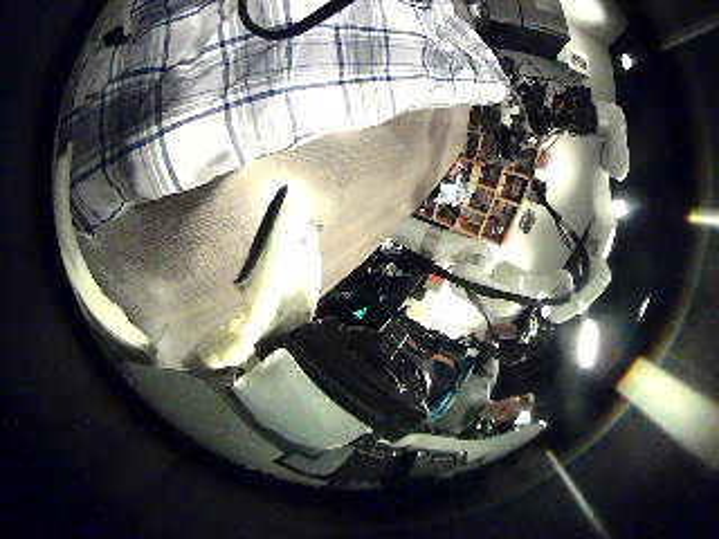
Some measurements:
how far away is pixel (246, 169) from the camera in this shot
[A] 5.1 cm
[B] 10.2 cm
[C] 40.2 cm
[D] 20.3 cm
B
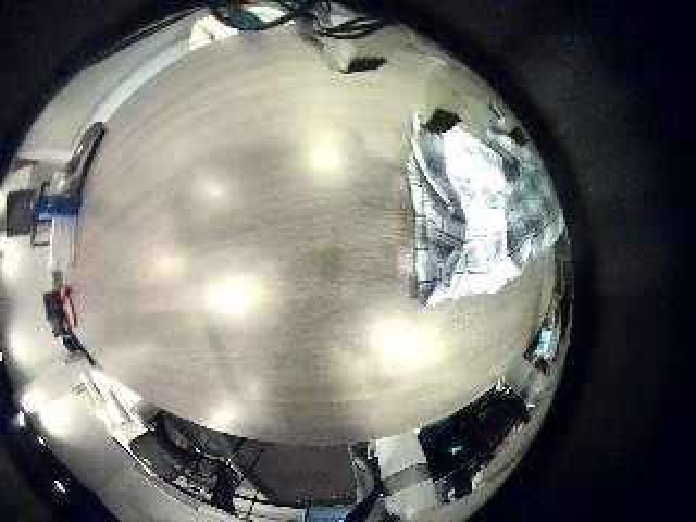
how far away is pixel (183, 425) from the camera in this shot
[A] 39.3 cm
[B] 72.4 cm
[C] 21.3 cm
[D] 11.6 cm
B
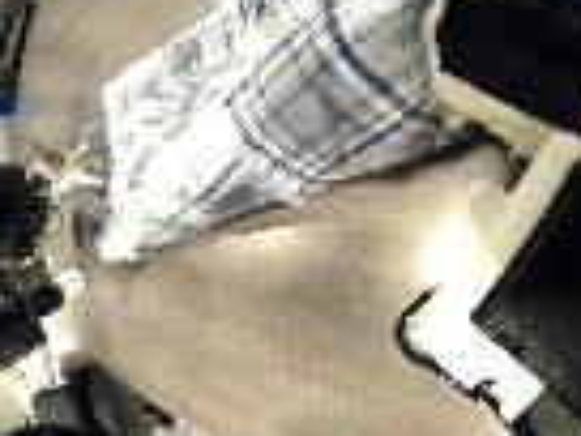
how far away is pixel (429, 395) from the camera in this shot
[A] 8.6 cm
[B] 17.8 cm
B
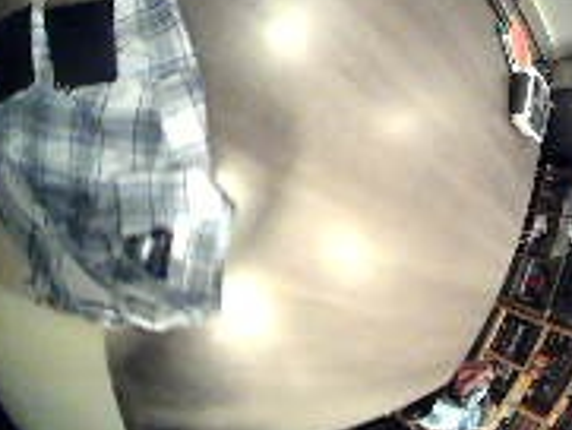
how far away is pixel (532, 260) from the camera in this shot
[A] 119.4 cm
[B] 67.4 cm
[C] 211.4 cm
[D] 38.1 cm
A
